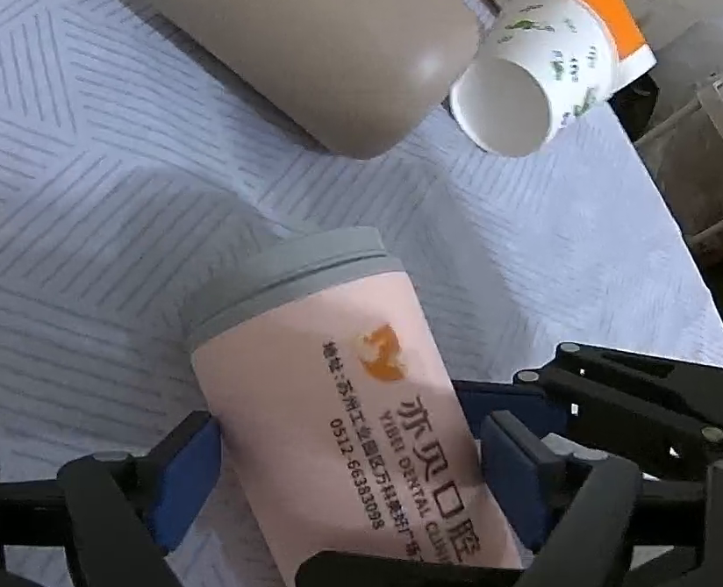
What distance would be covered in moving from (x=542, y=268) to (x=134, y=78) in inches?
7.79

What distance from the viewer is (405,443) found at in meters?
0.14

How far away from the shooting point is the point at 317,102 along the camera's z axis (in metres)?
0.22

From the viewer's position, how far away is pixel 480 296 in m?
0.27

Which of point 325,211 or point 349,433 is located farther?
point 325,211

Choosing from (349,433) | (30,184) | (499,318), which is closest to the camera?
(349,433)

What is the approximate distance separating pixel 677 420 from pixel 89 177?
0.19 m

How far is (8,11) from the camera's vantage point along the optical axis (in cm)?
18.9

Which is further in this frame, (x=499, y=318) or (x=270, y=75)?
(x=499, y=318)

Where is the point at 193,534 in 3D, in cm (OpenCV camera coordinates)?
(-4.6, 6.6, 16.7)

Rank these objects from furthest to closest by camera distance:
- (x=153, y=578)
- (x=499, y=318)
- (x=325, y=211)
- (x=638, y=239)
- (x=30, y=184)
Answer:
1. (x=638, y=239)
2. (x=499, y=318)
3. (x=325, y=211)
4. (x=30, y=184)
5. (x=153, y=578)

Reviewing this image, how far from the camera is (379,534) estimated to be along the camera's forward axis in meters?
0.14

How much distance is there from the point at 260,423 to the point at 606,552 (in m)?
0.09

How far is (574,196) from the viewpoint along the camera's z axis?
342mm

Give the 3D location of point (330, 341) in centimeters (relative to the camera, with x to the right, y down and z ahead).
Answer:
(-0.7, 1.0, 14.0)

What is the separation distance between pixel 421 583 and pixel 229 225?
0.433 ft

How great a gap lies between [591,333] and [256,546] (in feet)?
0.65

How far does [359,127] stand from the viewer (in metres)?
0.22

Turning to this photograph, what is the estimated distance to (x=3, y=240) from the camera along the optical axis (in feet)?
0.54

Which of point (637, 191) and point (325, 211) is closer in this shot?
point (325, 211)

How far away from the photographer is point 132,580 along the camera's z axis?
0.219ft

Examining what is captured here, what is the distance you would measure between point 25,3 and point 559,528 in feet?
0.75

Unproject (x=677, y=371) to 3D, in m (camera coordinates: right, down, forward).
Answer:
(0.103, 0.026, 0.196)
